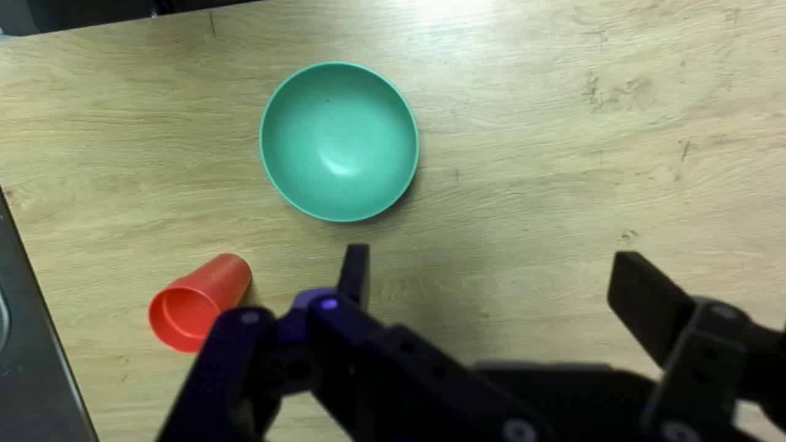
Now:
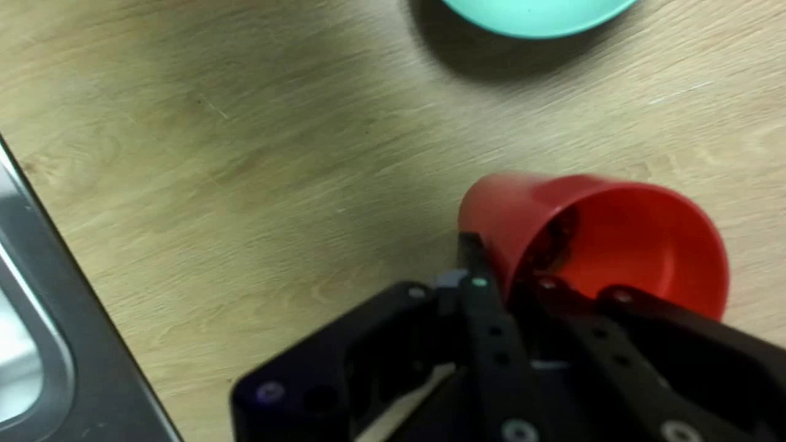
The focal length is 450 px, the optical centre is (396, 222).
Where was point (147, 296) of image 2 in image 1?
[74, 291]
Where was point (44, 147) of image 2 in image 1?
[22, 183]
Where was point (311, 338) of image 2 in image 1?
on the gripper
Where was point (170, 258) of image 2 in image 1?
[95, 271]
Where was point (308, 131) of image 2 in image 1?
[203, 216]
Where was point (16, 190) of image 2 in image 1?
out of view
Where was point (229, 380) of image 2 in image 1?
[120, 356]
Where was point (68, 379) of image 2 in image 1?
[2, 334]
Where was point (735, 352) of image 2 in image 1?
on the gripper
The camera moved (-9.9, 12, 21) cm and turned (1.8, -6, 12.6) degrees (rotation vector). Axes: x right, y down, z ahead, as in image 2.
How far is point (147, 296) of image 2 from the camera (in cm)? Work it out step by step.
In image 1: (74, 291)
Lens distortion: small
Without the rotation = (74, 291) rotated by (-1.8, 6, -12.6) degrees = (161, 361)
Parallax in y = 361 − 296 = 65 px
Pixels from centre = 361 − 222 = 139 px
Depth = (focal length × move down − pixels from centre × move ahead) / parallax = (450 × 12 − 139 × 21) / 65 = (5400 − 2919) / 65 = 2481 / 65 = 38.2 cm
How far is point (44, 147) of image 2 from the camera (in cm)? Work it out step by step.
In image 1: (22, 183)
Lens distortion: small
Without the rotation = (22, 183) rotated by (-1.8, 6, -12.6) degrees = (97, 271)
Parallax in y = 271 − 147 = 124 px
Pixels from centre = 271 − 222 = 49 px
Depth = (focal length × move down − pixels from centre × move ahead) / parallax = (450 × 12 − 49 × 21) / 124 = (5400 − 1029) / 124 = 4371 / 124 = 35.2 cm
